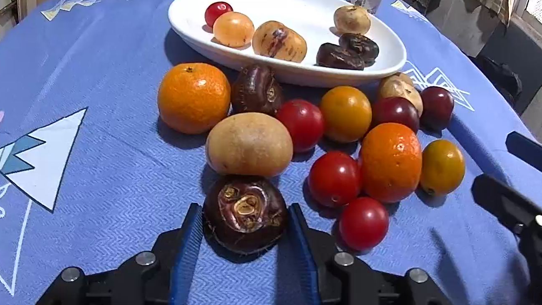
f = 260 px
Width across the dark brown fruit @ (x=243, y=208), please. Round it.
Answer:
0.04m
Next: the small red tomato @ (x=301, y=118) or the white plate @ (x=306, y=11), which is closer to the camera?
1) the white plate
2) the small red tomato
Answer:
2)
What's the range from the camera to the dark brown fruit @ (x=243, y=208)?
1) 0.07m
2) 0.11m
Answer:
2)
